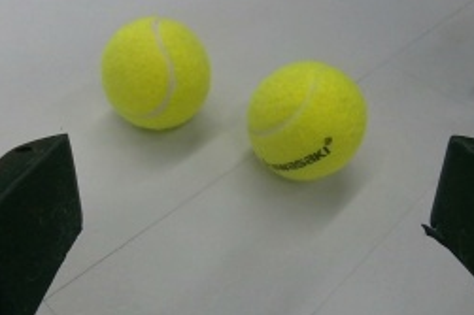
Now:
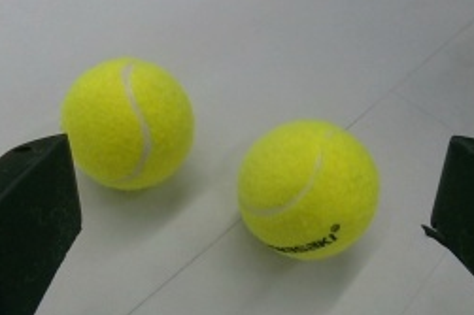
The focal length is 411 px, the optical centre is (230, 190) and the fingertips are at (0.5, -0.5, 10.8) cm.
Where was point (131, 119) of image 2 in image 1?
[160, 59]
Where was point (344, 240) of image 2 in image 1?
[337, 155]
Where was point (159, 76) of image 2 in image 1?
[182, 29]
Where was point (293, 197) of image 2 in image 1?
[292, 114]
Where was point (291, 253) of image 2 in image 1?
[293, 171]
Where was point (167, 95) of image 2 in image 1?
[188, 43]
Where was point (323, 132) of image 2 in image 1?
[318, 65]
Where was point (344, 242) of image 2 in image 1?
[337, 159]
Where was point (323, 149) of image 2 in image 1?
[317, 77]
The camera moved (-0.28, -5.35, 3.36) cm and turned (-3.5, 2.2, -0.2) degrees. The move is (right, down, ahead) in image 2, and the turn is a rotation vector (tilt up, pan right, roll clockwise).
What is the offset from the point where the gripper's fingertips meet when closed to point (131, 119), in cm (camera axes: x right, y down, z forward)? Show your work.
In image 1: (160, 59)
Lens distortion: small
Without the rotation = (160, 59) rotated by (3.5, -2.2, 0.2) degrees = (142, 29)
Disparity in y = 29 - 119 = -90 px
Pixels from centre = 29 - 190 = -161 px
Depth = (focal length × move down - pixels from centre × move ahead) / disparity = (411 × (-5.35) - (-161) × 3.36) / (-90) = (-2198.85 - (-540.96)) / (-90) = -1657.89 / (-90) = 18.4 cm
Right of the camera = (x - centre x) × depth / focal length = (131 - 230) × 18.4 / 411 = -4.4 cm
Down from the camera = (y - centre y) × depth / focal length = (119 - 190) × 18.4 / 411 = -3.2 cm
Offset = (right, down, depth) - fingertips = (-4.4, -3.2, 18.4) - (0.5, -0.5, 10.8) = (-4.9, -2.7, 7.6) cm
If I closed now, would that point be between the fingertips? no
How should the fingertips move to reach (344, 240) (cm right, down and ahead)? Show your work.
In image 1: (337, 155)
Lens distortion: small
Without the rotation = (337, 155) rotated by (3.5, -2.2, 0.2) degrees = (321, 130)
Disparity in y = 130 - 240 = -110 px
Pixels from centre = 130 - 190 = -60 px
Depth = (focal length × move down - pixels from centre × move ahead) / disparity = (411 × (-5.35) - (-60) × 3.36) / (-110) = (-2198.85 - (-201.6)) / (-110) = -1997.25 / (-110) = 18.2 cm
Right of the camera = (x - centre x) × depth / focal length = (344 - 230) × 18.2 / 411 = 5.0 cm
Down from the camera = (y - centre y) × depth / focal length = (240 - 190) × 18.2 / 411 = 2.2 cm
Offset = (right, down, depth) - fingertips = (5.0, 2.2, 18.2) - (0.5, -0.5, 10.8) = (4.5, 2.7, 7.4) cm
If I closed now, would that point be between the fingertips? no
